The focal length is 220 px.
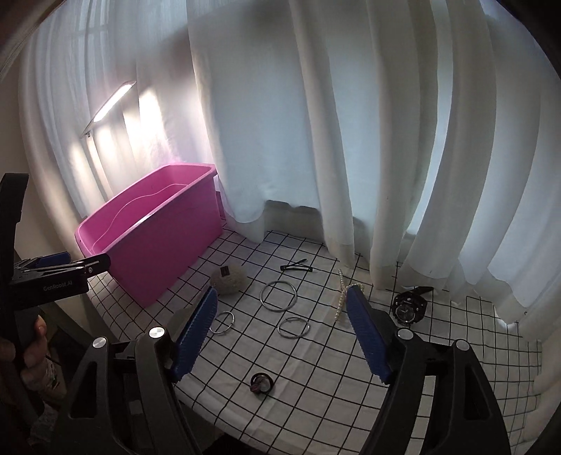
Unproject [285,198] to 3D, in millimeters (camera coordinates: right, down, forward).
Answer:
(8, -94, 501)

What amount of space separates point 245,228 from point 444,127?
0.47m

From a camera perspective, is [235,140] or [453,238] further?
[235,140]

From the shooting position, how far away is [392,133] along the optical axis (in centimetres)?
22.5

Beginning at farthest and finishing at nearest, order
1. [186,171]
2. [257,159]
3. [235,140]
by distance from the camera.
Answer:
[186,171] > [257,159] > [235,140]

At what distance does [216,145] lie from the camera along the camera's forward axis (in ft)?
1.25

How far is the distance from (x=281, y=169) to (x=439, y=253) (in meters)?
0.36

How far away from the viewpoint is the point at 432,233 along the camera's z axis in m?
0.28

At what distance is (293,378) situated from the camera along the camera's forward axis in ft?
0.95

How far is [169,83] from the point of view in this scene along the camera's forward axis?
15.56 inches

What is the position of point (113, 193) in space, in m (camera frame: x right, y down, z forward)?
(-0.615, -0.167, 0.597)

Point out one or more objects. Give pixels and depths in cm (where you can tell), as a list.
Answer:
- pearl clip (342, 294)
- white curtains (351, 123): 32.9 cm

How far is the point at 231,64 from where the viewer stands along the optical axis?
28.8cm

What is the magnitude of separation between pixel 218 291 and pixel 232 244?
0.529 ft

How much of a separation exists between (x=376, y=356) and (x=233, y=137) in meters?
0.41

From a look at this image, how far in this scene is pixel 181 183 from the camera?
1.881 feet

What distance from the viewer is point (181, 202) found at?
401mm

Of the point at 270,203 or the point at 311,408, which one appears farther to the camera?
the point at 270,203
